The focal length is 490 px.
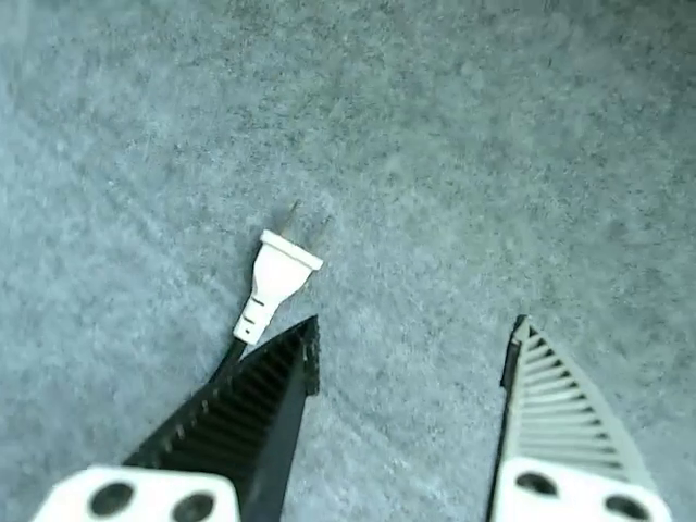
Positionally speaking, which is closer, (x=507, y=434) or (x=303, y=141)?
(x=507, y=434)

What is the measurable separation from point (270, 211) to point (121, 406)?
0.286 ft

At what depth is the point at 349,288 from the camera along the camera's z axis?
0.602ft

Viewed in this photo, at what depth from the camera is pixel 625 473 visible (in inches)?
3.00

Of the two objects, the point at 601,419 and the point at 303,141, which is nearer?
the point at 601,419

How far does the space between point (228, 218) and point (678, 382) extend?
18.5 centimetres

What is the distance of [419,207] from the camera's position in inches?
7.38

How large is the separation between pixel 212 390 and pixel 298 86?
0.127 m

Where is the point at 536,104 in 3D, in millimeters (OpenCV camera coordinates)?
(74, -62, 194)

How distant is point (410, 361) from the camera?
18.4 cm

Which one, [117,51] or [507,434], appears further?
[117,51]

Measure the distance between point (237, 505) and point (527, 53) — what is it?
0.625 feet

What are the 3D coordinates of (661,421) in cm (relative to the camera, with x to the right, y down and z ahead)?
(12.2, 6.2, 19.2)

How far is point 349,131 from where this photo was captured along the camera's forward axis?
187 mm

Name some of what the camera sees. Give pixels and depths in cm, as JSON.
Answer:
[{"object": "loose white two-prong plug", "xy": [278, 286], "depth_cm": 17.3}]

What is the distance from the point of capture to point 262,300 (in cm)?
17.2

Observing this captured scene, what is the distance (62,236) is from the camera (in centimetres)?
17.6

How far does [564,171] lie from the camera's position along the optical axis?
0.193 m
